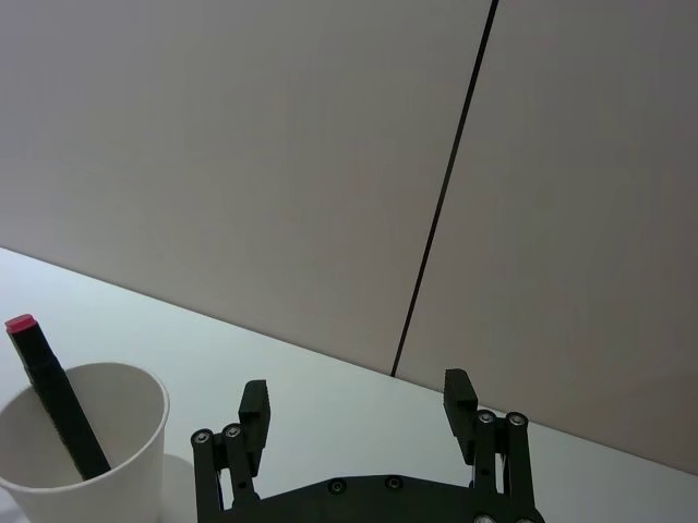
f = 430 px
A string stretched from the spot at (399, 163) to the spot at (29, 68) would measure 38.7 cm.
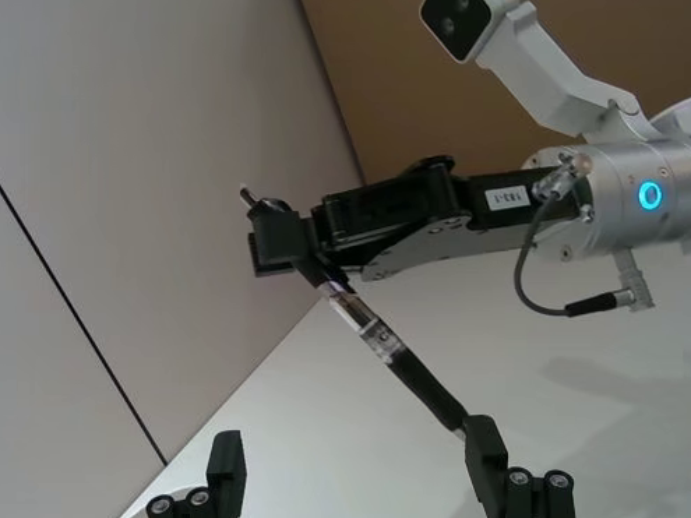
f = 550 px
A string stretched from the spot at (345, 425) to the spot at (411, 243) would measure 35.9 cm.
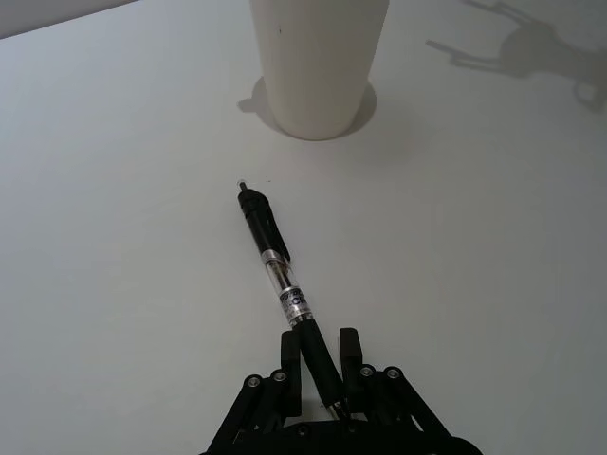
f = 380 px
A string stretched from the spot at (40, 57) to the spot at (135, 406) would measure 26.1 cm.
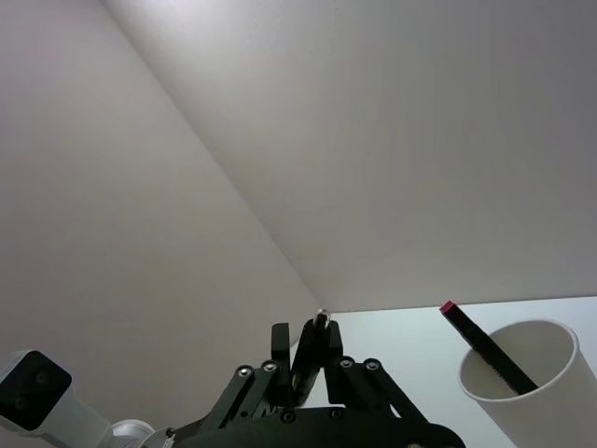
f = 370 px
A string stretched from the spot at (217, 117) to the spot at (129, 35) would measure 35.5 cm.
